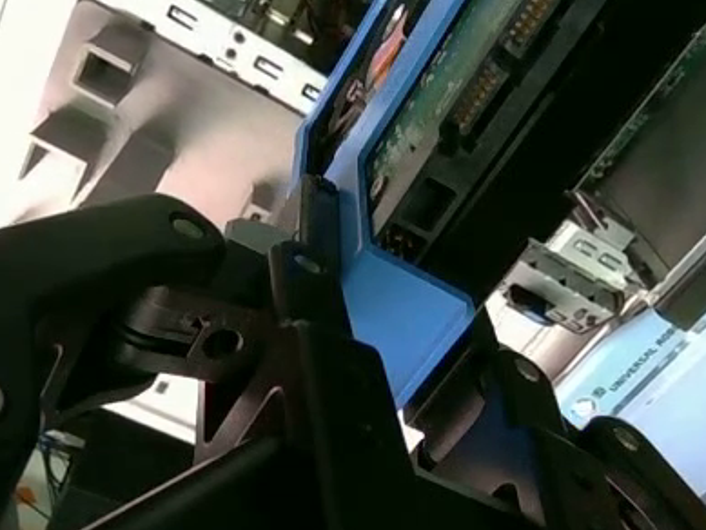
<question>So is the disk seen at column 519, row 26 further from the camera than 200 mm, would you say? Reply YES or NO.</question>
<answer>NO</answer>
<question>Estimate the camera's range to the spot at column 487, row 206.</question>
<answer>Roughly 130 mm</answer>
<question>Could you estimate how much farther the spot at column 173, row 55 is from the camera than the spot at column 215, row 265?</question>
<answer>Roughly 341 mm</answer>
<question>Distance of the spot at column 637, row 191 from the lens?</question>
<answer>Roughly 433 mm</answer>
